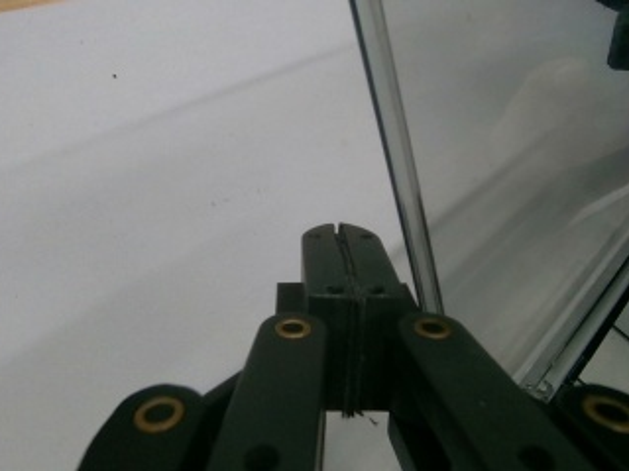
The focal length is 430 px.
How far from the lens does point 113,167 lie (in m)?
0.182

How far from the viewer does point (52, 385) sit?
0.422ft

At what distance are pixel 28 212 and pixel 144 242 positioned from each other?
0.047 m

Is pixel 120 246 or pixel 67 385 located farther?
pixel 120 246

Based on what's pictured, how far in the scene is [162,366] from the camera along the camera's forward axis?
139mm

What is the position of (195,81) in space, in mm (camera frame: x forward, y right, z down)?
(226, -64, -83)

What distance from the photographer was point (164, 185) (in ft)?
0.597

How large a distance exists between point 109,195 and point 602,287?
0.613ft

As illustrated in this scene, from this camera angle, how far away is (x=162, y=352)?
0.465 feet

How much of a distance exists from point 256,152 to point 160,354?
10.5 cm

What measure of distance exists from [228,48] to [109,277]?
0.529 feet

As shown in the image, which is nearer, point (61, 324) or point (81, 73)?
point (61, 324)

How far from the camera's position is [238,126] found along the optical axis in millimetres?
213

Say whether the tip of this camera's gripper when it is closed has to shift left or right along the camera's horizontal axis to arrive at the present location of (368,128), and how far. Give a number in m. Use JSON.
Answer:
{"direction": "right", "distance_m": 0.025}

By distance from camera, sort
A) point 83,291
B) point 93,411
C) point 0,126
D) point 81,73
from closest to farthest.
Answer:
point 93,411 → point 83,291 → point 0,126 → point 81,73

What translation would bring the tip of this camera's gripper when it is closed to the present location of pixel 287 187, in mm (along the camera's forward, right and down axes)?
(82, -16, -30)

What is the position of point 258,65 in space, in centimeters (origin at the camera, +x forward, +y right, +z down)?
(24.5, -3.3, -9.8)

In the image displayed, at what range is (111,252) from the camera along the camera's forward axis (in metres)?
0.159

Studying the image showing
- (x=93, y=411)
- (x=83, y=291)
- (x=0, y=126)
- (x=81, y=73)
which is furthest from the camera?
(x=81, y=73)

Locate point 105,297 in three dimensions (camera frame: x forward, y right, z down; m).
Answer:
(0.148, -0.075, 0.022)

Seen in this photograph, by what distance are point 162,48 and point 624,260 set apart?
9.46 inches

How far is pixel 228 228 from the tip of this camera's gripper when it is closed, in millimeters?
75

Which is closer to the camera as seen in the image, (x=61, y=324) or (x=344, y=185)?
(x=61, y=324)

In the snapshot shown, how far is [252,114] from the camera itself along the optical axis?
0.721ft

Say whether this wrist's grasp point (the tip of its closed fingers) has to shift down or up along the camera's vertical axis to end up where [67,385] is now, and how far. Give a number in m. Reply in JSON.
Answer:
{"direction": "down", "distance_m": 0.040}

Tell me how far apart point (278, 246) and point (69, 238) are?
8.1cm

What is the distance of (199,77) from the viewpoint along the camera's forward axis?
229mm
